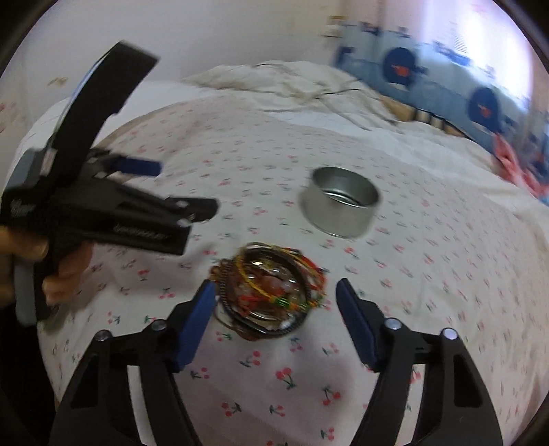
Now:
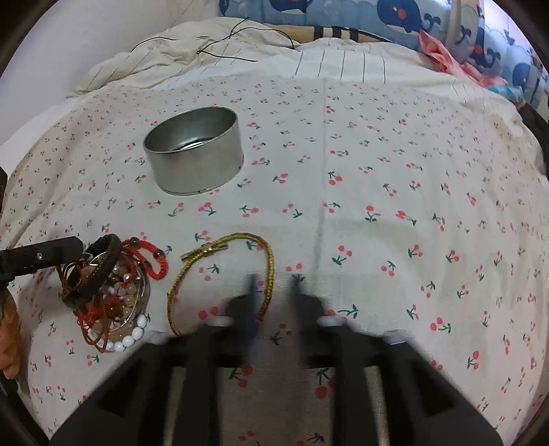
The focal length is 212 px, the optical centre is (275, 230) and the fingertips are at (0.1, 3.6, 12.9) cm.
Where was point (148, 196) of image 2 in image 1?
[298, 222]
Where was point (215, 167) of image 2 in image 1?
[356, 223]
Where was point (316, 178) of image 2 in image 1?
[419, 256]
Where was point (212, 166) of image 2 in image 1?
[354, 221]
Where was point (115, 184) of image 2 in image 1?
[258, 195]
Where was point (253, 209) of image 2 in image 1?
[383, 264]
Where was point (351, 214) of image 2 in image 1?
[437, 284]
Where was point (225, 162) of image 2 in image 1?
[362, 221]
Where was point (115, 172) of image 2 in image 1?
[254, 183]
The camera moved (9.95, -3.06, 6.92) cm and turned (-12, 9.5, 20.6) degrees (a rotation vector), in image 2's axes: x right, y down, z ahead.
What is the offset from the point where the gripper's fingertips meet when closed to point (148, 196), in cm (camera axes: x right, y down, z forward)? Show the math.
Same point in image 1: (298, 222)
Lens distortion: too large to triangulate
Estimated depth ≈ 18.2 cm
Right of the camera ≈ -12.7 cm
Down from the camera ≈ -3.3 cm
Offset = (right, down, depth) - fingertips = (-12.7, -3.3, 18.2) - (0.1, 3.6, 12.9) = (-12.8, -6.9, 5.3) cm
Between the fingers? no
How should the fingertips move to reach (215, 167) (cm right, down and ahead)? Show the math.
Same point in image 1: (356, 223)
Lens distortion: too large to triangulate
Estimated depth ≈ 17.4 cm
Right of the camera ≈ -5.2 cm
Down from the camera ≈ -5.5 cm
Offset = (right, down, depth) - fingertips = (-5.2, -5.5, 17.4) - (0.1, 3.6, 12.9) = (-5.3, -9.1, 4.5) cm
Between the fingers? no
